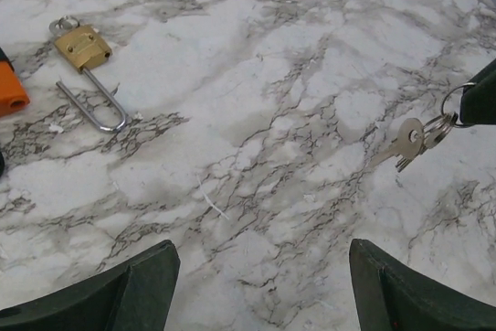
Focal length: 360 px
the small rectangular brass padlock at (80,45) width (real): 3.0 cm
